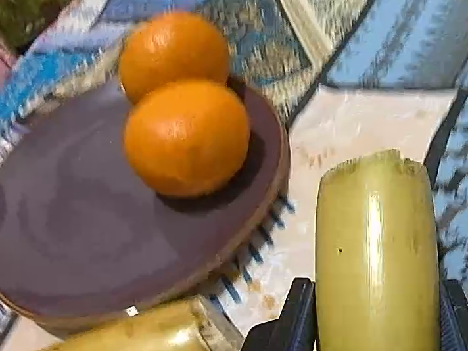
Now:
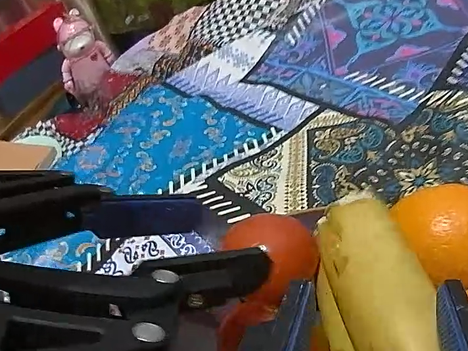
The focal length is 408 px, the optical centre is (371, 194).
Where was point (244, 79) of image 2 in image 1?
[92, 26]
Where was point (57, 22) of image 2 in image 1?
out of view
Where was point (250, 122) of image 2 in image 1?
[86, 52]
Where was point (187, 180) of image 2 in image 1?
[32, 100]
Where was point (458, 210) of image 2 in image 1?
[166, 27]
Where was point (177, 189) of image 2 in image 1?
[25, 108]
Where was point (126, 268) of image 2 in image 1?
out of view
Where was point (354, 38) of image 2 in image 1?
out of view
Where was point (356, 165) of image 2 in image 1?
hidden
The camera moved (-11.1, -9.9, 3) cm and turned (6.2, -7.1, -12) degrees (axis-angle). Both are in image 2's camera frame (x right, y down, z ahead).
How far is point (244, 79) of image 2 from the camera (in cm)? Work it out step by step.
Match in image 1: (92, 26)
Lens distortion: too large to triangulate
Depth ~ 40.7 cm
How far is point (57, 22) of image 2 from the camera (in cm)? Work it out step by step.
Match in image 1: out of view, so can't triangulate
Depth ~ 68.0 cm
